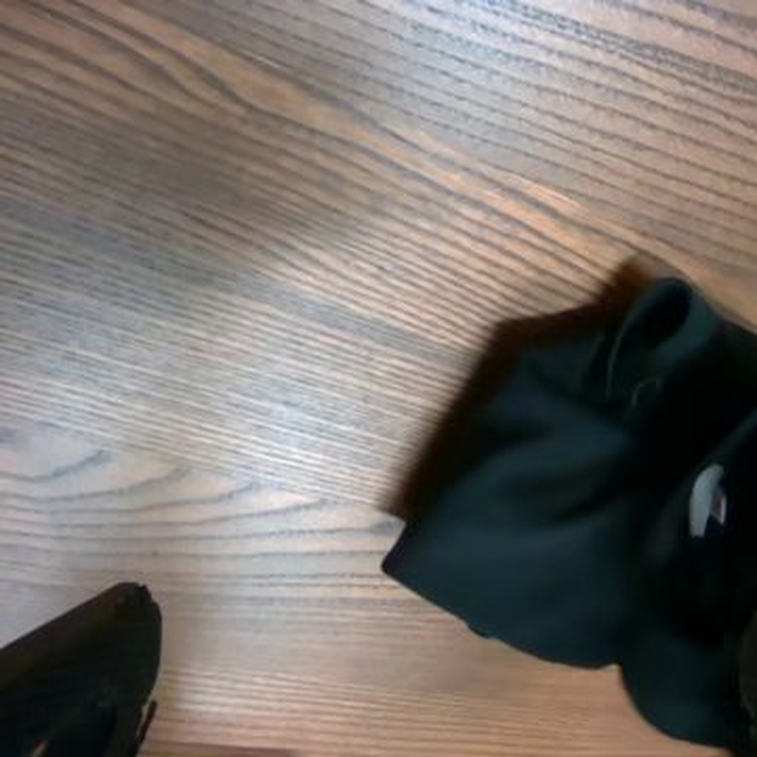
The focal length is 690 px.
What's the camera's distance to the black soft-fabric garment seen at (652, 417)?
(a) 64.7 cm
(b) 44.1 cm
(c) 30.0 cm
(d) 94.9 cm

c

Identify whether the black soft-fabric garment seen at (652, 417) is left or right of the gripper in the image.
(a) right
(b) left

a

